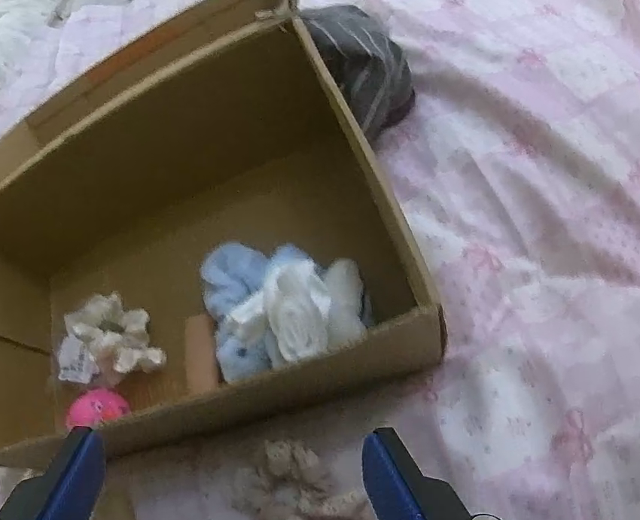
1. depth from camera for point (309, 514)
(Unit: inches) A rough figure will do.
Around 7in.
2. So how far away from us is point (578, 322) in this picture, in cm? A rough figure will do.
20cm.
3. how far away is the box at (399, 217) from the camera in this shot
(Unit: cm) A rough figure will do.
Maybe 17cm.
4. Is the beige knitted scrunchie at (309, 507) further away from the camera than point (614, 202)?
No
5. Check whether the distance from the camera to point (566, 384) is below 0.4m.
Yes
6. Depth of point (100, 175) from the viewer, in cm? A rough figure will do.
Approximately 29cm.
